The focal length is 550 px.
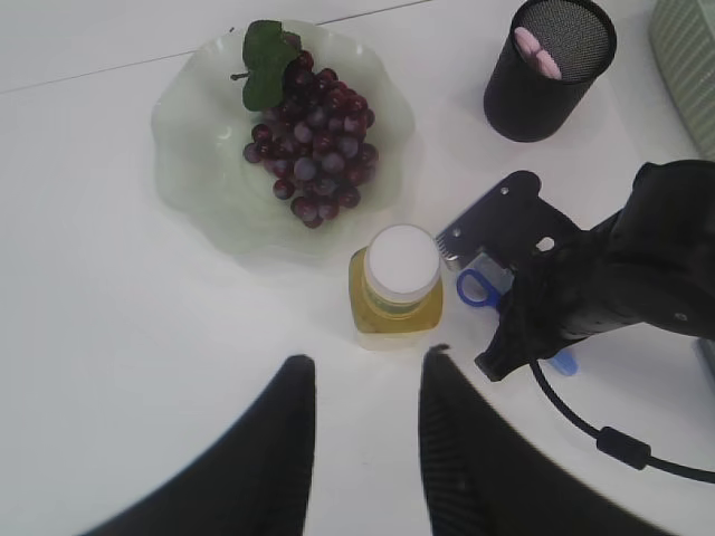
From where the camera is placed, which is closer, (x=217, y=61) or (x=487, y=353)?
(x=487, y=353)

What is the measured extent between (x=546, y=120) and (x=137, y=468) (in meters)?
0.453

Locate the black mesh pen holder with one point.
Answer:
(547, 67)

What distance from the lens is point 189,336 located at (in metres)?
0.482

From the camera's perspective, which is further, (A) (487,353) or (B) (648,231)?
(A) (487,353)

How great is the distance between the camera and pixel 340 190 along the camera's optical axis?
44.6cm

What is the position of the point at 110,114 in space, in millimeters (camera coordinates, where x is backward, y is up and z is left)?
(-537, 131, 240)

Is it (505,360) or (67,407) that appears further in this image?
(67,407)

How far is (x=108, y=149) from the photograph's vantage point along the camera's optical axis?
0.528 metres

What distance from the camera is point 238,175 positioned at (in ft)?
1.661

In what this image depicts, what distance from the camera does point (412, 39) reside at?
550 millimetres

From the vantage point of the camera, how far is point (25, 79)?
0.548 metres

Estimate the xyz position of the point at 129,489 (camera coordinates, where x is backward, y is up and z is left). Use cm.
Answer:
(-45.2, -19.6, 18.6)

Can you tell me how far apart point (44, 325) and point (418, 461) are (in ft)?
1.129

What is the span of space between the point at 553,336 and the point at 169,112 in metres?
0.356

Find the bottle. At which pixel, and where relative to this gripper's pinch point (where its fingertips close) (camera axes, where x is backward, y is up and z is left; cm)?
(399, 279), offset (-15.8, 1.6, -1.9)

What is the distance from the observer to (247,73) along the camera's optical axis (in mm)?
487

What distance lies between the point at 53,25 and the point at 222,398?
0.415m

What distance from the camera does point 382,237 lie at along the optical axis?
28.4 centimetres
